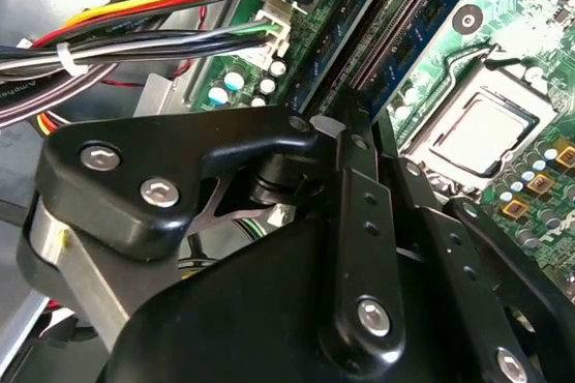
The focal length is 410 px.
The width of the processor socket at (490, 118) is 2.2 inches.
